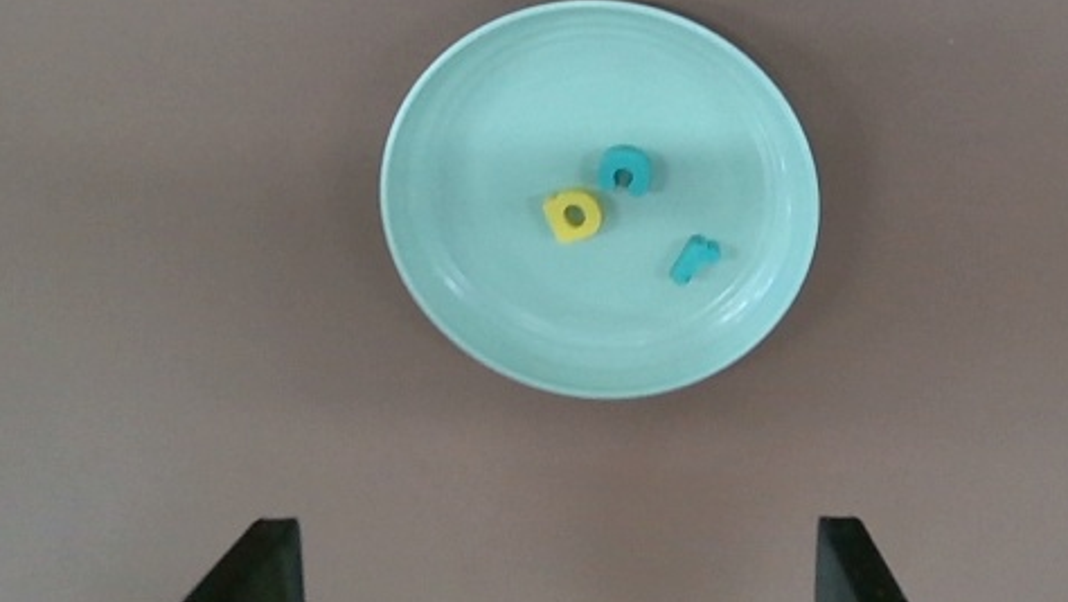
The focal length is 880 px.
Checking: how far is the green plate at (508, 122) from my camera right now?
39.6 cm

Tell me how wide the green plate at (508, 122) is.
19.4 cm

